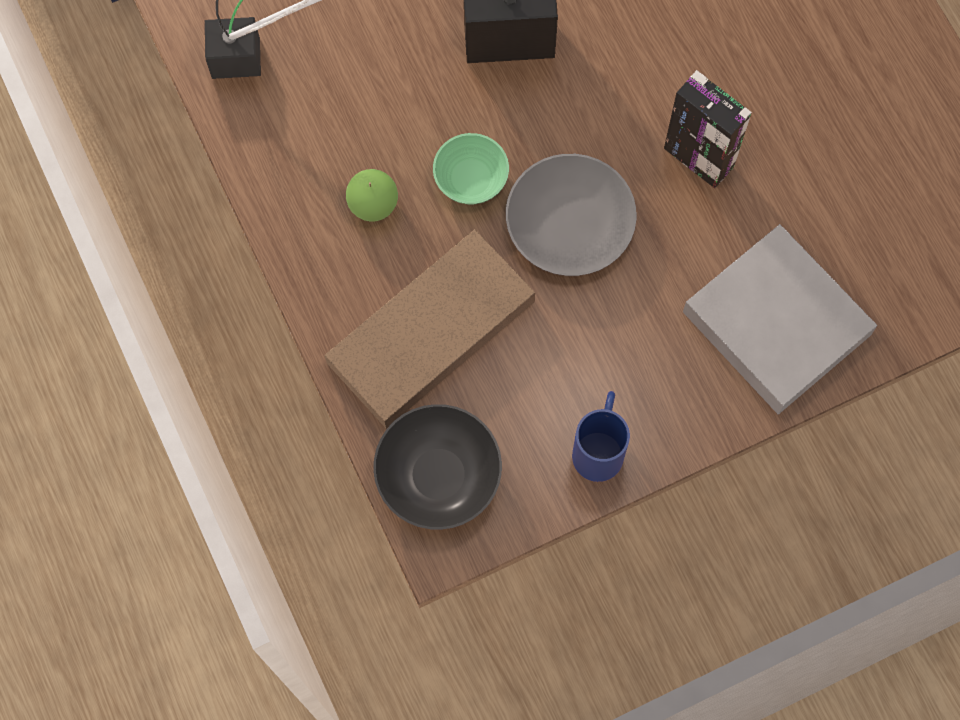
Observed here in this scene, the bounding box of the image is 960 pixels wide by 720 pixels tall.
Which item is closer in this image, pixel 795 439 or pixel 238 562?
pixel 238 562

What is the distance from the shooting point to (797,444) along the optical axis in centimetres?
317.4

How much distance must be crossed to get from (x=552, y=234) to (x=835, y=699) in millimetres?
1087

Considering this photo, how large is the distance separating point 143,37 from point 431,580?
1.53m

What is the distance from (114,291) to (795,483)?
1448 millimetres

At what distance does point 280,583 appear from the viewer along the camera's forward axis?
122.41 inches

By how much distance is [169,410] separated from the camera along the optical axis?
2115 millimetres

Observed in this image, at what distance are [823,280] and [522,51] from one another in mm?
509

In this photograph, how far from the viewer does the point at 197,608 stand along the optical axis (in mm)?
3098

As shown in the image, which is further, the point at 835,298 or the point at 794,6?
the point at 794,6

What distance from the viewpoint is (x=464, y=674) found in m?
3.06

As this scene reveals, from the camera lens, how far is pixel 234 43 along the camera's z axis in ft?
7.98

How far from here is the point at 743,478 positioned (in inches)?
124.30

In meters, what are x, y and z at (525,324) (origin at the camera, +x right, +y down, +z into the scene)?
(0.059, -0.046, 2.383)

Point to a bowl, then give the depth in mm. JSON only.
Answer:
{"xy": [571, 214], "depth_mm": 2423}

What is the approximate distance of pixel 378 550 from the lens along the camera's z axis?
3125mm

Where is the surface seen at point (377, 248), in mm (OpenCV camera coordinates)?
(-135, -147, 2415)

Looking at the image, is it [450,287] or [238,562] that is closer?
[238,562]
